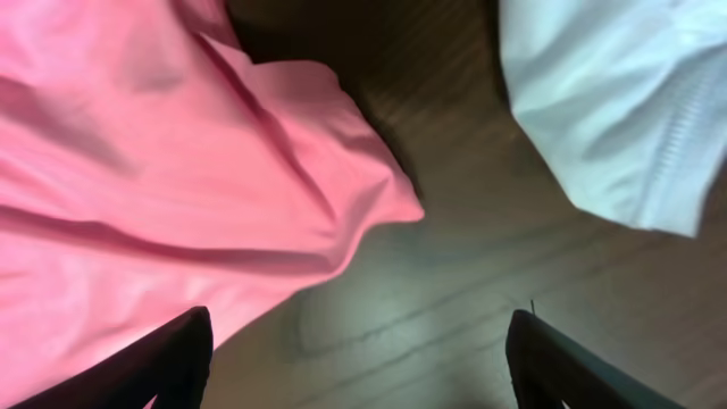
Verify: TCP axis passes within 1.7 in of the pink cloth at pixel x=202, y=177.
Nope.
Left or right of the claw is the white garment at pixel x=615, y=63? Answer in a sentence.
That's right.
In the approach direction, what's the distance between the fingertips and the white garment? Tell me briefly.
3 in along the approach axis.
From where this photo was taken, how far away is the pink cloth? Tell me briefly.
Close to 8 in.
